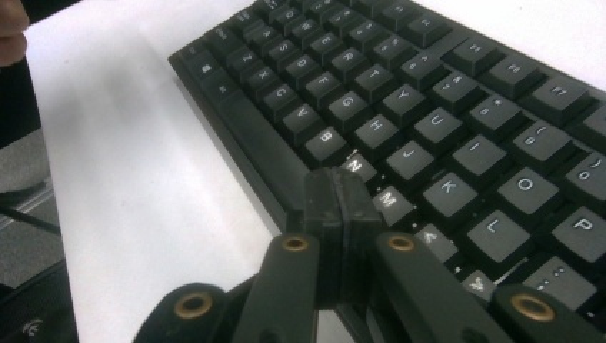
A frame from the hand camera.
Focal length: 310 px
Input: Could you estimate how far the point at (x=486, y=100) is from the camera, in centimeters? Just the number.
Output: 12.1
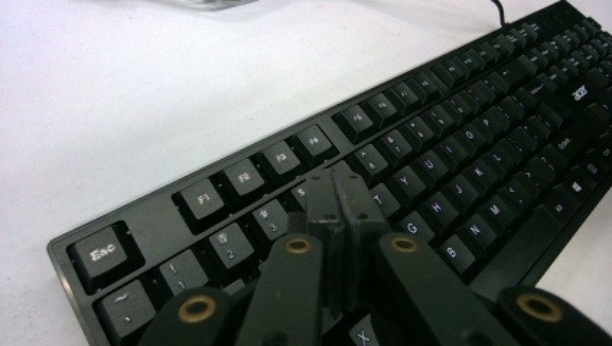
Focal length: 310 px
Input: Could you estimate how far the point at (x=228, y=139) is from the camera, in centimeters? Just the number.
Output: 16.4
